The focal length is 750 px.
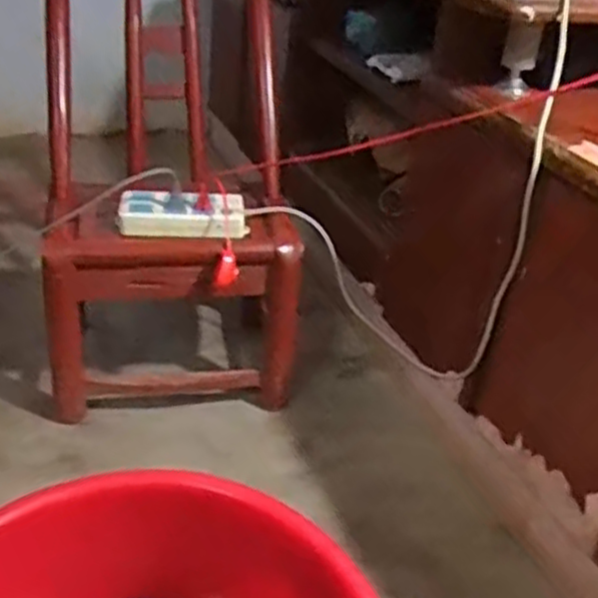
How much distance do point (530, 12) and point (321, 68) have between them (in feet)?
1.653

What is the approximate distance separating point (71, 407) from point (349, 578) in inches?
30.28

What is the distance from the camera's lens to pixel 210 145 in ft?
6.894

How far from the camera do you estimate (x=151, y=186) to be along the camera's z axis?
3.830ft

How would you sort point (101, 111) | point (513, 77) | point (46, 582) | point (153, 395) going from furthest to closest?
point (101, 111)
point (153, 395)
point (513, 77)
point (46, 582)

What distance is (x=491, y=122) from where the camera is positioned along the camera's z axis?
948 millimetres

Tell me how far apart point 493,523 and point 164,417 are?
547 mm

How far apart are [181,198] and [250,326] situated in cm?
40.7

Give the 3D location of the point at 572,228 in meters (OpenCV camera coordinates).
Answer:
(0.354, -0.091, 0.983)

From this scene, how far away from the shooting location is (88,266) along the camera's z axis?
3.604 feet

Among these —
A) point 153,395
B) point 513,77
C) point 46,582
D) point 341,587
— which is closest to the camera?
point 341,587

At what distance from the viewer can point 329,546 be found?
58.4cm

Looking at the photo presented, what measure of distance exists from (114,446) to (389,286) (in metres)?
0.576

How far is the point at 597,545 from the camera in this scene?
0.897 metres

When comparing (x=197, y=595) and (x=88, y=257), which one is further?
(x=88, y=257)

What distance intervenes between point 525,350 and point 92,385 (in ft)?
2.202

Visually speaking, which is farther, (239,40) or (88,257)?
(239,40)

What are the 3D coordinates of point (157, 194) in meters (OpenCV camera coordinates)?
(-0.220, -0.162, 1.181)

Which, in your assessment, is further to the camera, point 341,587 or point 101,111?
point 101,111

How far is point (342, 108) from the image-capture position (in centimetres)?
149.7

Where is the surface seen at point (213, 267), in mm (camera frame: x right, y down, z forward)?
(-127, -46, 1128)

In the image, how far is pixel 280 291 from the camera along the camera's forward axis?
3.868 ft

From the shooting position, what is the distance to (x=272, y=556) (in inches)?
23.97
